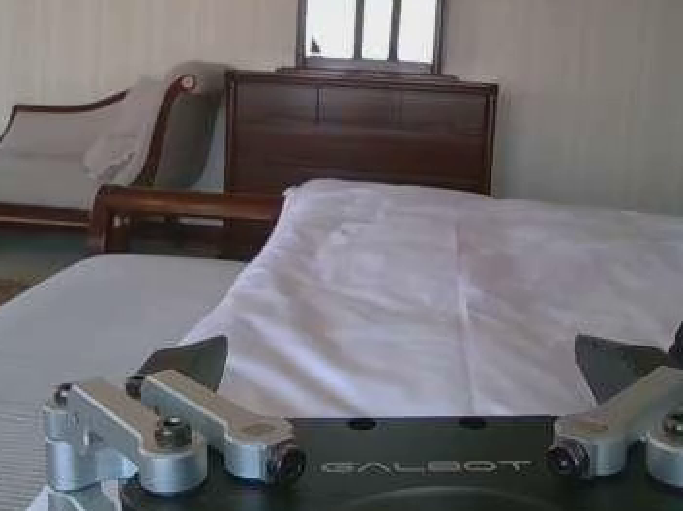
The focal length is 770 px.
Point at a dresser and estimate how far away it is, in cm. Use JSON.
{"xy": [304, 126], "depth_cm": 323.6}
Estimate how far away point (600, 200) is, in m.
3.668
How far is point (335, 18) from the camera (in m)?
3.616
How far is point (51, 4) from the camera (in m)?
3.727
